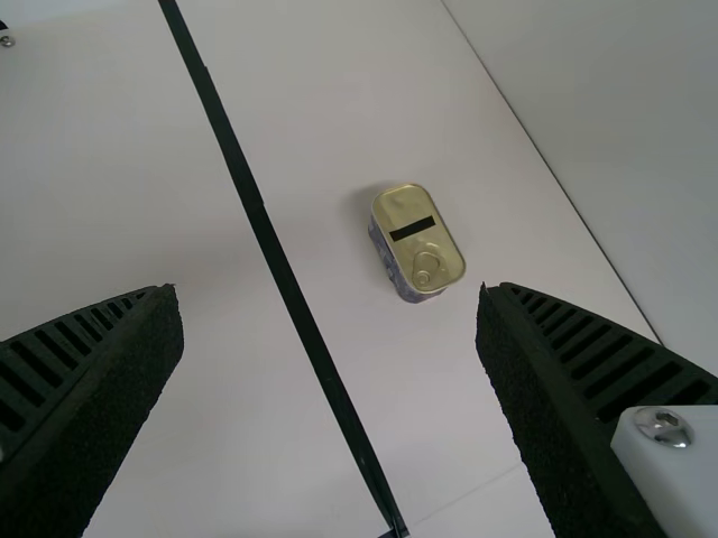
- Guess how far the tin at (417, 240) is from the lens.
- about 15.1 inches
- distance camera the point at (631, 141)
- about 15.0 inches
- Where along the depth axis is the point at (107, 327), counting from the camera?
- about 3.7 inches
- Along the viewing direction, how far away is the point at (205, 368)?
- about 14.7 inches
- Looking at this photo, what's the depth of the point at (633, 382)?
- about 2.9 inches
